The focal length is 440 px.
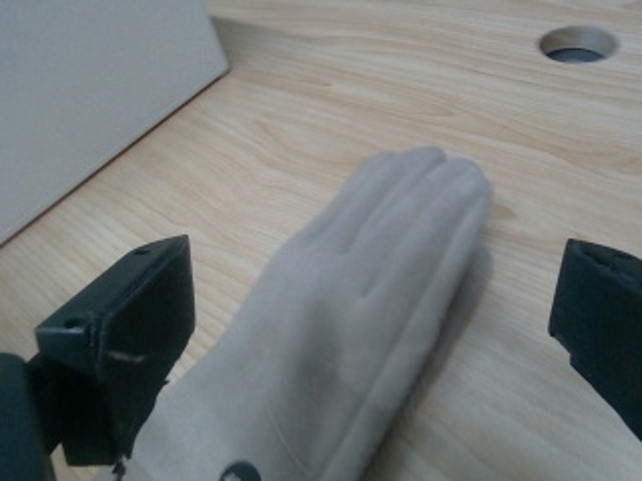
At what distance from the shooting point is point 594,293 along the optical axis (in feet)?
0.265

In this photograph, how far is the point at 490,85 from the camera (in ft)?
0.944

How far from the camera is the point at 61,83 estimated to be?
0.901 ft

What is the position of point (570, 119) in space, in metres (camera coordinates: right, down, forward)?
(0.147, -0.072, 0.253)

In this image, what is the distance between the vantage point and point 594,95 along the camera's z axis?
0.858 feet

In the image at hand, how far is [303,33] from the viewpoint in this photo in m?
0.384

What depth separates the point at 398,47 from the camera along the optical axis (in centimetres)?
34.0

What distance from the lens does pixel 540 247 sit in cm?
20.5

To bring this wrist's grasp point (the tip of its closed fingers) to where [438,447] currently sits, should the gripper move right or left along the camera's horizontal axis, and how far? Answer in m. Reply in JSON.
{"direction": "right", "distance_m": 0.033}

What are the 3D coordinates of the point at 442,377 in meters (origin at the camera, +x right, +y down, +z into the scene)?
(0.050, 0.056, 0.177)

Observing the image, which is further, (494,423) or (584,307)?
(494,423)

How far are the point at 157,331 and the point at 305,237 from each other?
138mm

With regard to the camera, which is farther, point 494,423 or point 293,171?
point 293,171

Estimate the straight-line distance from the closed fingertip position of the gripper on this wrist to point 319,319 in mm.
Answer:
72

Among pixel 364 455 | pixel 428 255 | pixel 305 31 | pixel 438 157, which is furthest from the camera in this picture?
pixel 305 31

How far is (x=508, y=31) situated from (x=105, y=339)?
1.166 ft

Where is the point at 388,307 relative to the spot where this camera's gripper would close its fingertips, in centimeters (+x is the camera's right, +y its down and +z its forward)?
(1.7, 1.9, 6.6)

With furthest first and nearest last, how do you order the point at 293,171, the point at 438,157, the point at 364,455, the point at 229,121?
the point at 229,121 → the point at 293,171 → the point at 438,157 → the point at 364,455

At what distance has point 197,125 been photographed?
0.327m

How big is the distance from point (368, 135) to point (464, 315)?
5.49 inches

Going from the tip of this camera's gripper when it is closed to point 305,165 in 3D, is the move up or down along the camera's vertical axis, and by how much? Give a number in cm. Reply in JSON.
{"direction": "up", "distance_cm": 5.6}

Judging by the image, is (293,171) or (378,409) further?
(293,171)

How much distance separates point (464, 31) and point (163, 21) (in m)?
0.225

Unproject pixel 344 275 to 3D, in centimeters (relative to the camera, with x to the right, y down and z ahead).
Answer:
(1.0, 1.5, 18.9)

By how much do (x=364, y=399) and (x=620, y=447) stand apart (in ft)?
0.298

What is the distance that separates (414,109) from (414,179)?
0.297 feet

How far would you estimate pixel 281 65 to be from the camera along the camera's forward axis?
14.05 inches
